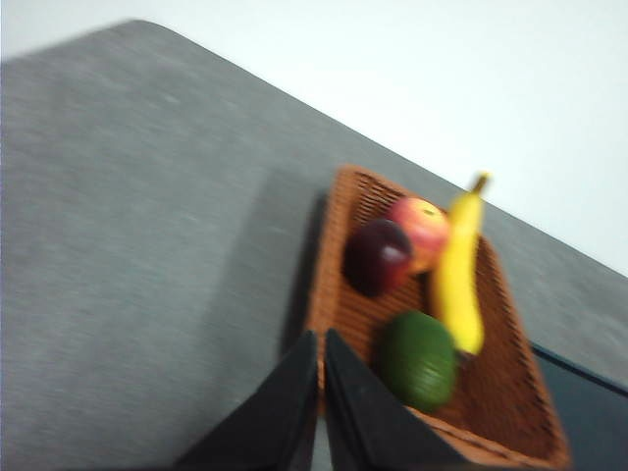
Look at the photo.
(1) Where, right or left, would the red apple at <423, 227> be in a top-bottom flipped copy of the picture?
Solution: right
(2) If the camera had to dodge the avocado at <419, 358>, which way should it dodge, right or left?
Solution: left
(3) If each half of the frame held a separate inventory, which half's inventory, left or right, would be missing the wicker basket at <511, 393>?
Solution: left
